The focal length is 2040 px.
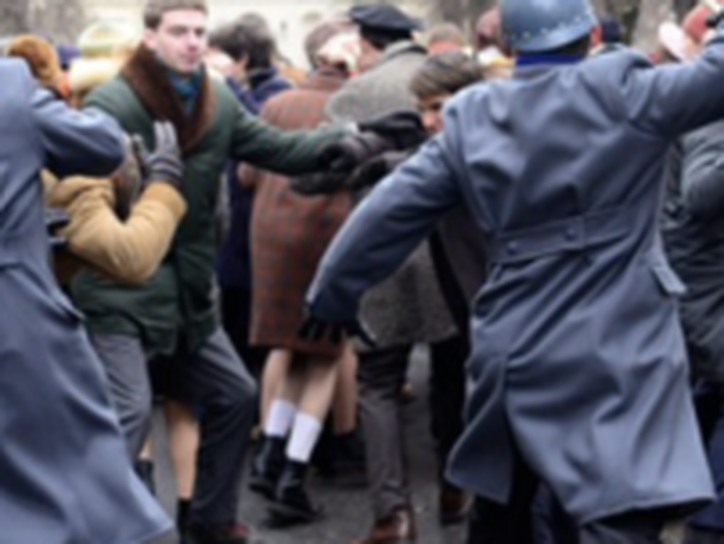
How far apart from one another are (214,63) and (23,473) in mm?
5504

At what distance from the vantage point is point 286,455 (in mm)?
8596

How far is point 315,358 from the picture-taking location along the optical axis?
8.52 m

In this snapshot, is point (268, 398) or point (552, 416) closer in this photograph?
point (552, 416)

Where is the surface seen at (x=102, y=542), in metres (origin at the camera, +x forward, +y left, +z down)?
(4.88, 0.60, 0.63)

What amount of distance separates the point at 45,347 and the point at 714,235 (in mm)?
3170

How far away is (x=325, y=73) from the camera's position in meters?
9.32

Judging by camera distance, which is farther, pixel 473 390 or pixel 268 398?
pixel 268 398

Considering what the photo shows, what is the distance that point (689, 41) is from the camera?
692cm

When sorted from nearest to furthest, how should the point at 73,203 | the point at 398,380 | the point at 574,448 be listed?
the point at 574,448
the point at 73,203
the point at 398,380

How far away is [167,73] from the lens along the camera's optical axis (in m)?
6.60

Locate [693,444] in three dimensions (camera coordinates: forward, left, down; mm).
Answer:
(5035, -817, 426)

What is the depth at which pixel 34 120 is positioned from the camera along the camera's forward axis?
508cm

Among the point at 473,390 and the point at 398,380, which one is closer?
the point at 473,390

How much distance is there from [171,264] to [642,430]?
8.27 feet

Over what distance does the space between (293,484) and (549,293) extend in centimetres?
356

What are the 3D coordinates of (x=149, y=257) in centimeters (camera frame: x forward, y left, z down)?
(584, 60, -4)

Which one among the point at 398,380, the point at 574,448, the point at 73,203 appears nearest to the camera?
the point at 574,448

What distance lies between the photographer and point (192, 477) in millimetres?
8080

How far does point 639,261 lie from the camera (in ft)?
16.9

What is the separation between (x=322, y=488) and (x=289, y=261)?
4.50 feet

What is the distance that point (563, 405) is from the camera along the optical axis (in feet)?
16.5

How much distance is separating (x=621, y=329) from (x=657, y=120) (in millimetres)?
525
